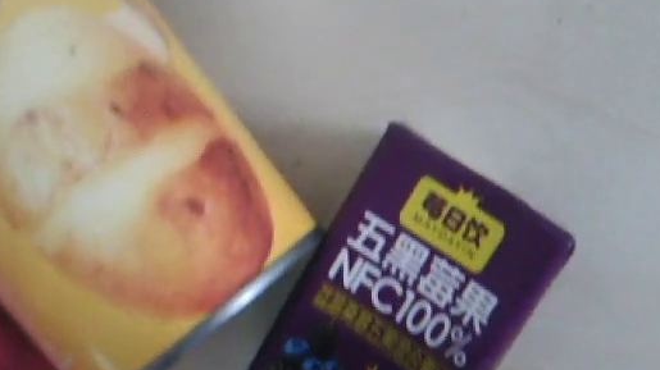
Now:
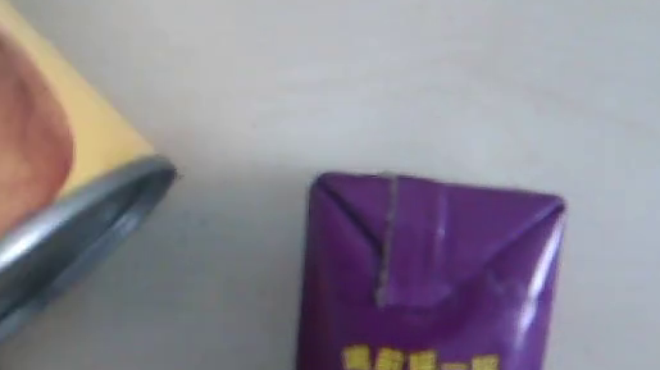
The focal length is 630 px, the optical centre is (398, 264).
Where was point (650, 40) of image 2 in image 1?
[654, 80]
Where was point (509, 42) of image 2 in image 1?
[551, 80]
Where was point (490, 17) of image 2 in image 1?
[537, 61]
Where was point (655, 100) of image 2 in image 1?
[658, 123]
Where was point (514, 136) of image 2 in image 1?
[553, 148]
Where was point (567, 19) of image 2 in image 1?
[593, 64]
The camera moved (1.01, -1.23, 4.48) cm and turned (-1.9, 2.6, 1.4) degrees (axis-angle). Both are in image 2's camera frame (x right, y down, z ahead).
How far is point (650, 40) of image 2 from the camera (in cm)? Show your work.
Match in image 1: (654, 80)
Lens distortion: small
Without the rotation = (654, 80) rotated by (1.9, -2.6, -1.4) degrees = (619, 55)
Disparity in x = 619 − 650 = -31 px
Pixels from centre = 619 − 398 = 221 px
Depth = (focal length × move right − pixels from centre × move ahead) / disparity = (630 × 1.01 − 221 × 4.48) / (-31) = (636.3 − 990.08) / (-31) = -353.78 / (-31) = 11.4 cm
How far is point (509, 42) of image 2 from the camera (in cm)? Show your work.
Match in image 1: (551, 80)
Lens distortion: small
Without the rotation = (551, 80) rotated by (1.9, -2.6, -1.4) degrees = (518, 56)
Disparity in y = 56 − 42 = 14 px
Pixels from centre = 56 − 264 = -208 px
Depth = (focal length × move down − pixels from centre × move ahead) / disparity = (630 × (-1.23) − (-208) × 4.48) / 14 = (-774.9 − (-931.84)) / 14 = 156.94 / 14 = 11.2 cm
